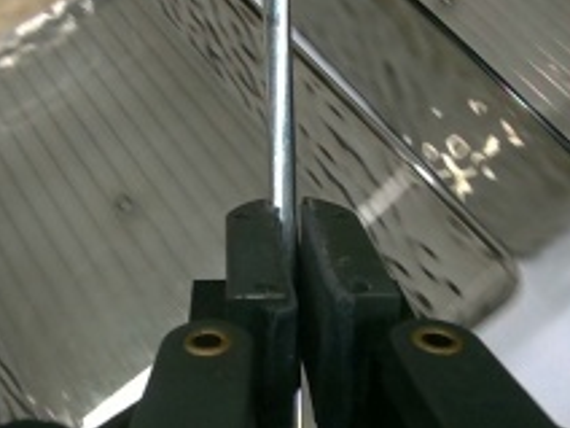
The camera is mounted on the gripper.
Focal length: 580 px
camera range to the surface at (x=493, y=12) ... 31.1 centimetres.
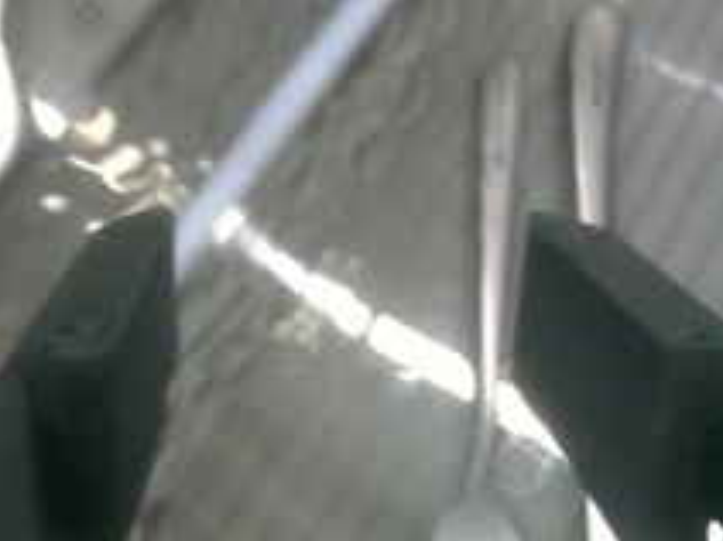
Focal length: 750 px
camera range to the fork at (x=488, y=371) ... 21.1 centimetres.
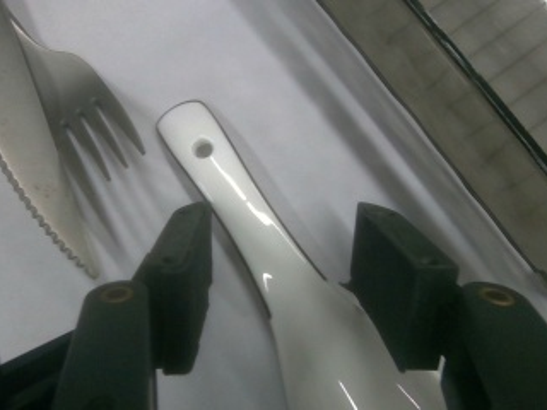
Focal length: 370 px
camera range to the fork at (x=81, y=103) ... 11.2 centimetres.
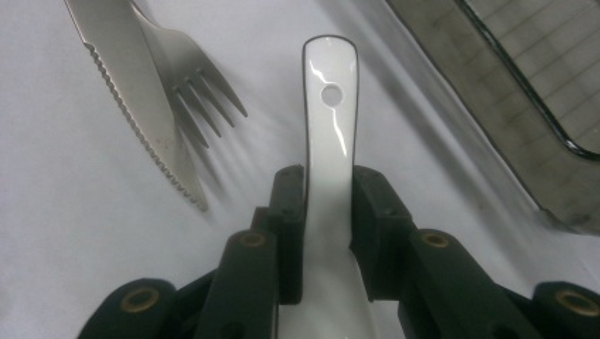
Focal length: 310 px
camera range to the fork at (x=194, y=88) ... 12.0 centimetres.
